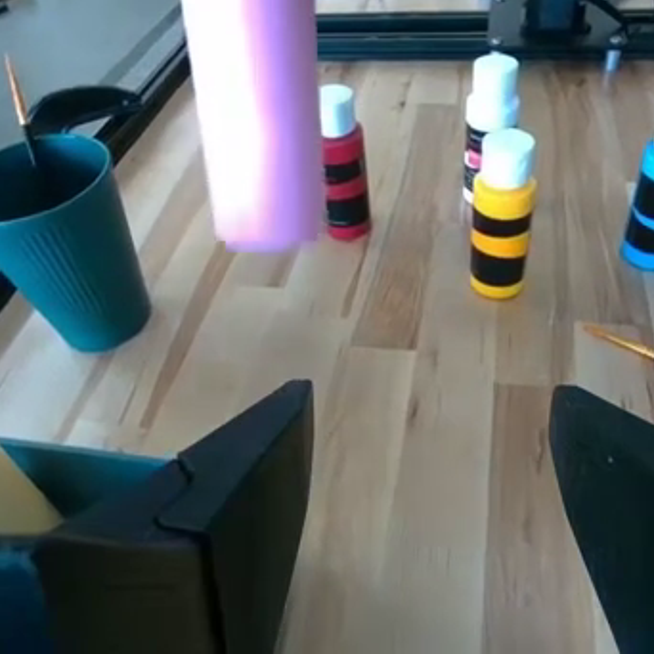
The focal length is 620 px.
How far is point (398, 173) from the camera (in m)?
0.479
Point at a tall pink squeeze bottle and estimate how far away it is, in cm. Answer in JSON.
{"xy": [249, 2], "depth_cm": 21.1}
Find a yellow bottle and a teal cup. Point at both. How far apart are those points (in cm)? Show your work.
Yellow bottle: pixel (503, 201), depth ~ 32.8 cm
Teal cup: pixel (54, 239), depth ~ 30.1 cm
Offset in the image plane ~ 22.6 cm
Depth offset = 32.8 - 30.1 = 2.7 cm
Total distance = sqrt(offset in the image plane**2 + depth offset**2) = sqrt(22.6**2 + 2.7**2) = 22.8 cm
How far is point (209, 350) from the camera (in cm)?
36.4
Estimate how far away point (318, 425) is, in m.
0.323
